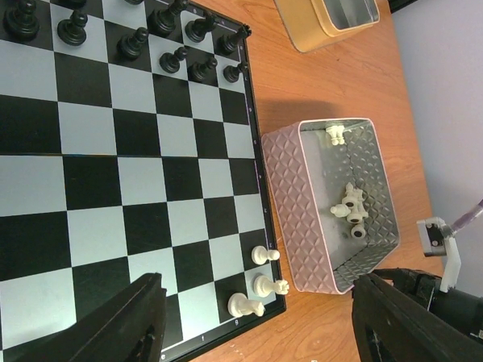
Input: how far from the board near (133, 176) are the gripper tips right now
Answer in millimetres. Leave out the unit.
Output: 144
